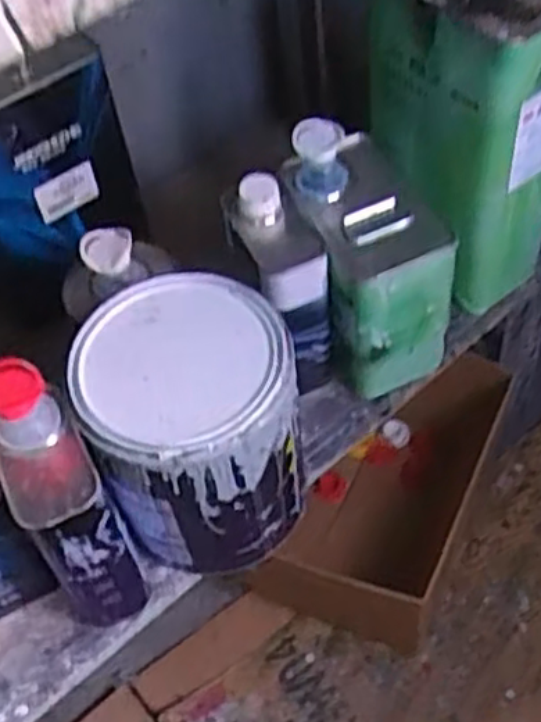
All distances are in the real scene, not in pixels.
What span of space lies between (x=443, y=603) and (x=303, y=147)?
0.609 m

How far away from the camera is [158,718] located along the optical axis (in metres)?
1.011

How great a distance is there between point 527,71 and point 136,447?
0.397m

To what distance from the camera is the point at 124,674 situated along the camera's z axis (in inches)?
41.26

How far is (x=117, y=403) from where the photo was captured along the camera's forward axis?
24.78 inches

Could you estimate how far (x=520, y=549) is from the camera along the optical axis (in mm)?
1108

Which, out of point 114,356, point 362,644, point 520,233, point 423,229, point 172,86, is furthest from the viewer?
point 362,644

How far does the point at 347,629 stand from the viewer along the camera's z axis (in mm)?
1074

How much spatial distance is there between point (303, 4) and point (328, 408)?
0.408m

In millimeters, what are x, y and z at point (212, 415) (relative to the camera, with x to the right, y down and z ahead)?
(-38, 37, 604)

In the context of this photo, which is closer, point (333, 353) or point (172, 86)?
point (333, 353)

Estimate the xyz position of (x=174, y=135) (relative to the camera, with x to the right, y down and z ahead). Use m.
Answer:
(-0.109, -0.257, 1.032)

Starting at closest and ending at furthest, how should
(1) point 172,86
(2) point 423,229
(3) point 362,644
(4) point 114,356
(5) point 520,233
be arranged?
(4) point 114,356 < (2) point 423,229 < (5) point 520,233 < (1) point 172,86 < (3) point 362,644

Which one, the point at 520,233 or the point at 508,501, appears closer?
the point at 520,233

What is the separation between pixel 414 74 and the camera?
0.739 meters

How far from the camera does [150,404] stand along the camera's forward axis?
0.623m

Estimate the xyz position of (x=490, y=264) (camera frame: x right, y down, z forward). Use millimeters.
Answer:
(207, -91, 833)

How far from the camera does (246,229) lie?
2.436 feet

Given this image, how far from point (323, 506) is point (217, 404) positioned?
0.579 meters

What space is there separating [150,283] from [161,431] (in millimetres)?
131

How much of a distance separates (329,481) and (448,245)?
51.7cm

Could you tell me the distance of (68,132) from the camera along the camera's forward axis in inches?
30.66
